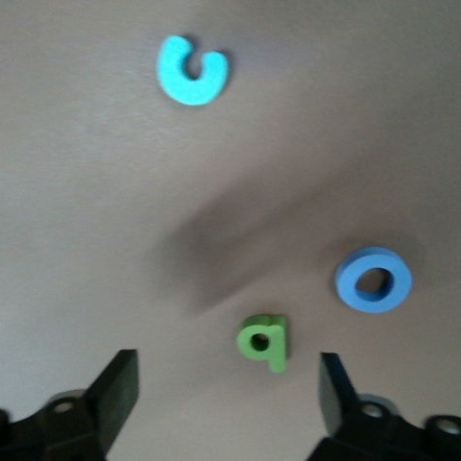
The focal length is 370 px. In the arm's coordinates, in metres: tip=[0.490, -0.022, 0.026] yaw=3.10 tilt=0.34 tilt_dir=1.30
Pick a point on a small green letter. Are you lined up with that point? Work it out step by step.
Small green letter: pixel (262, 336)
Spot straight below the gripper: (236, 331)
Offset right in the image ≈ 0.013 m
Offset up in the image ≈ -0.006 m
Image right, in the arm's axes = (cos(yaw), sin(yaw)) = (cos(3.10), sin(3.10)) = (-0.999, 0.042)
Image up, in the arm's axes = (-sin(yaw), cos(yaw)) = (-0.042, -0.999)
Move = offset right × image right + offset up × image up = 0.013 × (-0.999, 0.042) + (-0.006) × (-0.042, -0.999) = (-0.013, 0.007) m
Target = tip + move = (0.490, -0.022) + (-0.013, 0.007) = (0.477, -0.015) m
Distance to move = √((-0.013)² + 0.007²) = 0.015 m
Lined up (within 0.02 m)? 0.015 < 0.02, so yes
